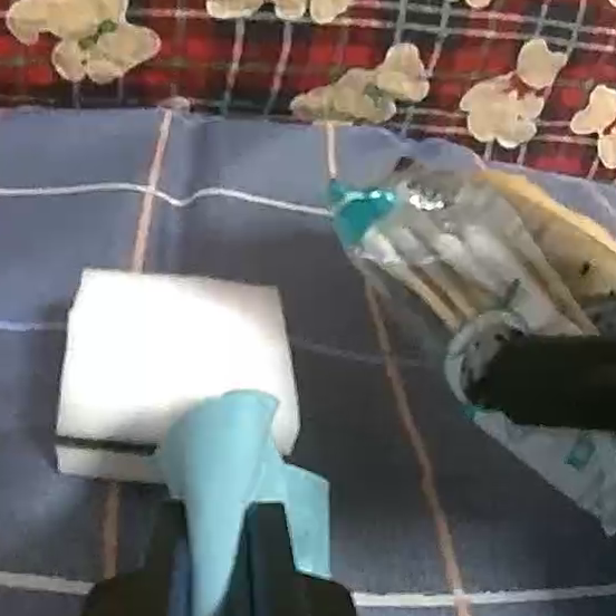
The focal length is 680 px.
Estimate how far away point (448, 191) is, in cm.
13.4
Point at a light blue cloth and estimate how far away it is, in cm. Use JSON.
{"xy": [218, 458], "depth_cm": 11.4}
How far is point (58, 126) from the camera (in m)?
0.33
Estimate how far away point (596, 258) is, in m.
0.13
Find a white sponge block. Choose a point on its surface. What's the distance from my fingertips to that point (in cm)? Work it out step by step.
Where the fingertips would meet: at (219, 530), depth ≈ 13.1 cm
White sponge block: at (150, 342), depth ≈ 16.9 cm
Forward = object depth - fingertip depth = 16.9 - 13.1 = 3.8 cm
Right of the fingertips ≈ -1.7 cm
Down from the fingertips ≈ -3.7 cm
Straight-line distance = sqrt(forward^2 + right^2 + down^2) = sqrt(3.8^2 + (-1.7)^2 + (-3.7)^2) = 5.6 cm
